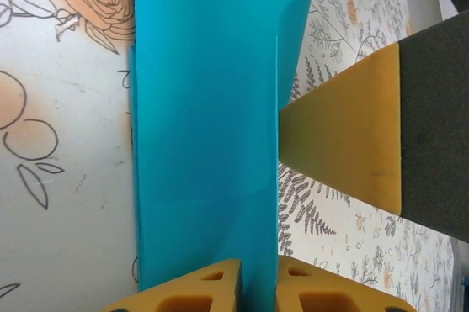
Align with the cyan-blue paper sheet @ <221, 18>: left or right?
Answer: Left.
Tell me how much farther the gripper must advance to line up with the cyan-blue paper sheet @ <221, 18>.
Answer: Around 0.050 m.
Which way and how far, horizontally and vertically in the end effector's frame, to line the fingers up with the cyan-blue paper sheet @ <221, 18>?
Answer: 0.012 m to the left, 0.064 m up.
